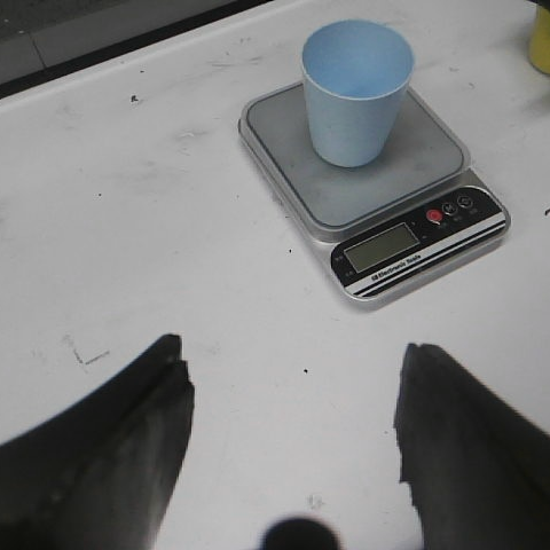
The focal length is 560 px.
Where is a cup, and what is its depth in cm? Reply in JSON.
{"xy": [355, 60], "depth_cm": 40.3}
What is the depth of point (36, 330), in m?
0.396
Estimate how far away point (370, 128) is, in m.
0.384
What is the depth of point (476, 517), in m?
0.085
